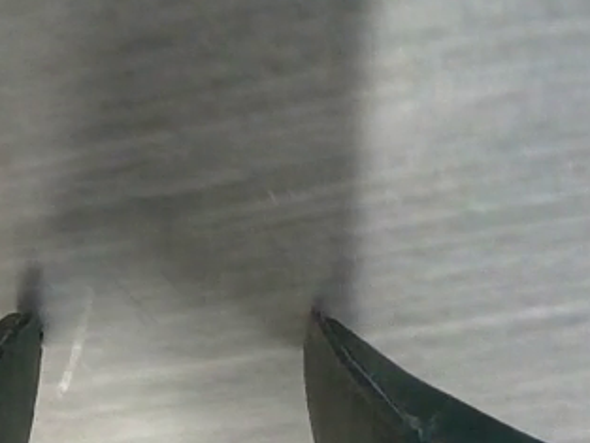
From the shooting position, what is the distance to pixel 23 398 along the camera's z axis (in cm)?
12.9

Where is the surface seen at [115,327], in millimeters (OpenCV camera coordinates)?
(-36, 21, 145)

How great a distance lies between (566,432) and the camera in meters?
0.17

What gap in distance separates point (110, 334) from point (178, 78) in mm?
56

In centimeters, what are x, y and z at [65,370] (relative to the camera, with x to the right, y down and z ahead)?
(-4.8, 3.1, 14.9)

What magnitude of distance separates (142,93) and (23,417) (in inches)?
2.47

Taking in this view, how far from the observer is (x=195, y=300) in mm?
143

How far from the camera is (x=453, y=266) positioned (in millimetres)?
146

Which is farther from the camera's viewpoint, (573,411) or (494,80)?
(573,411)

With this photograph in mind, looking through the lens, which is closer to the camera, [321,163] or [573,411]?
[321,163]

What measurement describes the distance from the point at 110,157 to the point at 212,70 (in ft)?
0.08

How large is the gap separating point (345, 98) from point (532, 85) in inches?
1.19

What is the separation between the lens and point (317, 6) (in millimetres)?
117

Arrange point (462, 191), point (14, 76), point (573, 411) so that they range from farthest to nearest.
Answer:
point (573, 411) > point (462, 191) > point (14, 76)

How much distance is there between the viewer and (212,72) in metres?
0.12

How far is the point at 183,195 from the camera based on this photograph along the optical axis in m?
0.13

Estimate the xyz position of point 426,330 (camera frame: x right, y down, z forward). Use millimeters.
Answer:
(26, 22, 153)

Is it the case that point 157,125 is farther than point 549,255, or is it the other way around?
point 549,255

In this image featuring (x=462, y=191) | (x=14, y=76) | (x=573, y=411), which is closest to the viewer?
(x=14, y=76)

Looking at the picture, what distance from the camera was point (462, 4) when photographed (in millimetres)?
120

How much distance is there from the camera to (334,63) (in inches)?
4.82

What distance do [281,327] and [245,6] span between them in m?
0.06
